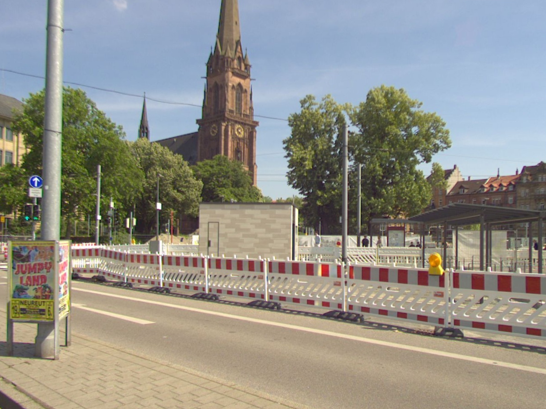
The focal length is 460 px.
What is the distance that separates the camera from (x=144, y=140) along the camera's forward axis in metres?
72.4

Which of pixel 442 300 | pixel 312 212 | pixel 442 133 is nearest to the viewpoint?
pixel 442 300

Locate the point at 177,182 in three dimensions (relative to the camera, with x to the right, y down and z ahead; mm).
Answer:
(-14285, -3171, 69813)

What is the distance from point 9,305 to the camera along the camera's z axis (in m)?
10.1

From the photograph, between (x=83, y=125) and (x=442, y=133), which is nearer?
(x=442, y=133)

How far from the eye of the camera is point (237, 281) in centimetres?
1772

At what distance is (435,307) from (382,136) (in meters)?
48.6

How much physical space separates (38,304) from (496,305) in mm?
11390

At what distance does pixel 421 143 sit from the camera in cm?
5340

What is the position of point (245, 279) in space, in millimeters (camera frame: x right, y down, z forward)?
(-1035, 2853, 17708)

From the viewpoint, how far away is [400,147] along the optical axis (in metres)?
56.3

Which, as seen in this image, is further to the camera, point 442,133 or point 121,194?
point 121,194

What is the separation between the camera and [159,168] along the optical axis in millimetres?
73164

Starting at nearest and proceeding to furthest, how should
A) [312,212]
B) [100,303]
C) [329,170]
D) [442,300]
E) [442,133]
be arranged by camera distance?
[100,303], [442,300], [442,133], [312,212], [329,170]

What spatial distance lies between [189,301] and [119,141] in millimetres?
57137

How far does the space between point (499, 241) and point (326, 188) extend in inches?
1341

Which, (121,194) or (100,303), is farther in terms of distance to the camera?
(121,194)

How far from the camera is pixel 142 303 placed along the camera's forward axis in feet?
35.0

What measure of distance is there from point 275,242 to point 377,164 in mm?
37631

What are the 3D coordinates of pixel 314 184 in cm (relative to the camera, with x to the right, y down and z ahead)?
(528, -243, 5685)

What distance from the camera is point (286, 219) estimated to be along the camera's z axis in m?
17.6

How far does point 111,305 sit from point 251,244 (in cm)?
800

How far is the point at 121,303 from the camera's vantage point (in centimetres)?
1073
